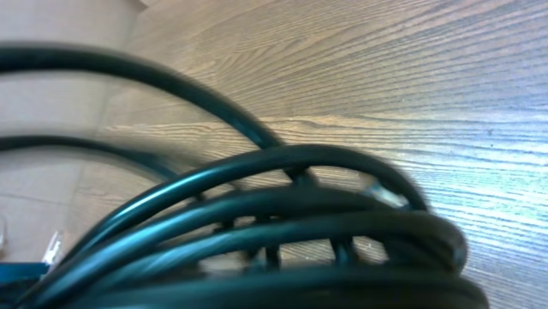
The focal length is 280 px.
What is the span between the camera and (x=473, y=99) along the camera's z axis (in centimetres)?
24.1

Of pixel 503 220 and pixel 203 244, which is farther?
pixel 503 220

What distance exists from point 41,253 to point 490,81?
98.2cm

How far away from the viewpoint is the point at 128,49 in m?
0.822

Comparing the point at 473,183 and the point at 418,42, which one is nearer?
the point at 473,183

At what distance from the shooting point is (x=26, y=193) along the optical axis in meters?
0.684

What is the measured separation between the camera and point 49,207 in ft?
2.361

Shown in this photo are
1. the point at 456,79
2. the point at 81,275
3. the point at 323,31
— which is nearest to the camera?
the point at 81,275

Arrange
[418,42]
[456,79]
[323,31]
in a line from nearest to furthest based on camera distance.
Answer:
[456,79], [418,42], [323,31]

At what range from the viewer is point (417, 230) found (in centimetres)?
7.6

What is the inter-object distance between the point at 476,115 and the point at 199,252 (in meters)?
0.264

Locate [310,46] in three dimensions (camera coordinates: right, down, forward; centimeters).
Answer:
(5.3, -14.4, 37.7)

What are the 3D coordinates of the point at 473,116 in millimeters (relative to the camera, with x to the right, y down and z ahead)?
(174, -32, 238)

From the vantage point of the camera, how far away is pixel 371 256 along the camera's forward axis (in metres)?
0.256

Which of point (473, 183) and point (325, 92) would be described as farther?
point (325, 92)

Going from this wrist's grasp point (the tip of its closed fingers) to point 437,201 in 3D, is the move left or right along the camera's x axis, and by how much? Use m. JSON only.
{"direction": "right", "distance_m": 0.142}

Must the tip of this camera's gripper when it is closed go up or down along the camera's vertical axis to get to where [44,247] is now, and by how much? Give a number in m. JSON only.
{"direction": "down", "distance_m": 0.213}

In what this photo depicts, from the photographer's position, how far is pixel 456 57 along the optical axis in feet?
0.852

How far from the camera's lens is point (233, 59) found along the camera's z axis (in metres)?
0.478

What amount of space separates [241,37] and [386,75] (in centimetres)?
28.2

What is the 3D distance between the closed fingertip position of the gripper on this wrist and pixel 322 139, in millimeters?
243

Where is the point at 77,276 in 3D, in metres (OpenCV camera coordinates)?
(-0.044, 0.028, 0.063)

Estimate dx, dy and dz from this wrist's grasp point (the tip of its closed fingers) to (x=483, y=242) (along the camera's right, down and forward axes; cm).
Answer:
(16.2, 3.4, 11.6)

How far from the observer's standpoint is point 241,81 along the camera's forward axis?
0.448 metres

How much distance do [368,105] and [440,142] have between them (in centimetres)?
8.2

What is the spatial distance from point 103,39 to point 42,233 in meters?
0.555
